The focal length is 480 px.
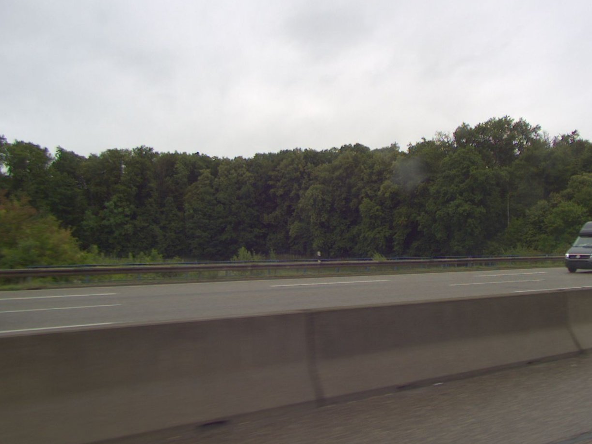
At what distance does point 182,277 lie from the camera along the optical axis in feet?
71.2

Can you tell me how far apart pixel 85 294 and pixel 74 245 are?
38.5 inches

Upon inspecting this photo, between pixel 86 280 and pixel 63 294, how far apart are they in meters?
0.51

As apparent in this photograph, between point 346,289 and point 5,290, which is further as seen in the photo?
point 346,289

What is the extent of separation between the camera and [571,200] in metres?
76.8

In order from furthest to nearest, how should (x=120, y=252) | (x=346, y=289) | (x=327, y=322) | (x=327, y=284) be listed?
(x=327, y=284), (x=346, y=289), (x=120, y=252), (x=327, y=322)

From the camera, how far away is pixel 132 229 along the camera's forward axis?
10.1 meters

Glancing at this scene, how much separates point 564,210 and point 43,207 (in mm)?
80703

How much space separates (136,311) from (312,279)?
1102 cm

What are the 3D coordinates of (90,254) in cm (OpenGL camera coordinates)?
(-418, -64, -979)

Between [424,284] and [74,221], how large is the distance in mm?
11368

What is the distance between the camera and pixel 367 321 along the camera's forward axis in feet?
15.5

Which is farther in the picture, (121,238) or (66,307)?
(121,238)

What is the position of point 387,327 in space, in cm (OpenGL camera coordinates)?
(94, -104, -485)

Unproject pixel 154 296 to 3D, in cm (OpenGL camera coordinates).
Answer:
(-391, -199, -1326)

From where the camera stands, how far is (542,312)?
6129 mm

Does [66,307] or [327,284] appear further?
[327,284]

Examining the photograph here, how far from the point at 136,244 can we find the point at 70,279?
4.67ft

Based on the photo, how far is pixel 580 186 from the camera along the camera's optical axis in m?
77.6

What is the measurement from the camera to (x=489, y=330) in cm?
562

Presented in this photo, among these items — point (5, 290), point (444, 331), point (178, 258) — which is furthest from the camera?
point (178, 258)

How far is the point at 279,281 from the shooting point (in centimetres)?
1880

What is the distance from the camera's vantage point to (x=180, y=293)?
13.9 meters
